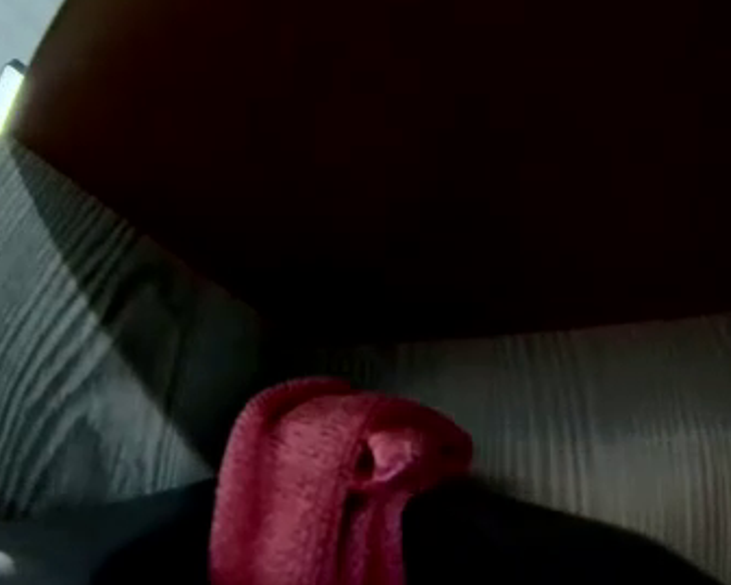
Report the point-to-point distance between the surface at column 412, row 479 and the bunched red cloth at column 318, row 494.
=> around 2.6cm
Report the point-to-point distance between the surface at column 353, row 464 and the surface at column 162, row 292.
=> around 6.8cm
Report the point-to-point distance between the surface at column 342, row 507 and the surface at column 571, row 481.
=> around 7.0cm
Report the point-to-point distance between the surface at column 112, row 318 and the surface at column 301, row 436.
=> around 5.5cm
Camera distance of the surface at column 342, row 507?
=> around 6.9cm
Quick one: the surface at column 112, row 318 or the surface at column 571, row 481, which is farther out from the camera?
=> the surface at column 571, row 481
